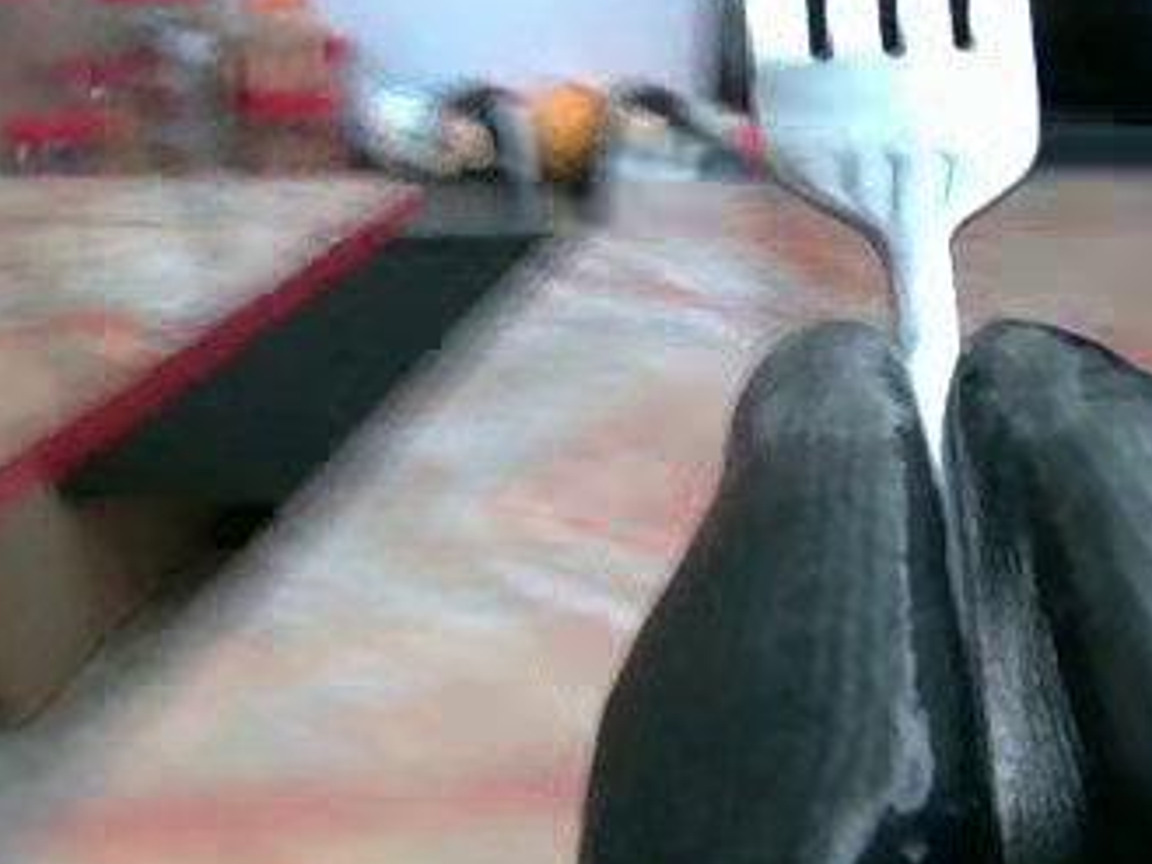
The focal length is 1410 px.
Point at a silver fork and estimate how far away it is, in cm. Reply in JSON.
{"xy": [912, 134], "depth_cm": 11.5}
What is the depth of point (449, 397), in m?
0.588
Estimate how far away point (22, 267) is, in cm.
91.6
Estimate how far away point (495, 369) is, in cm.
62.4
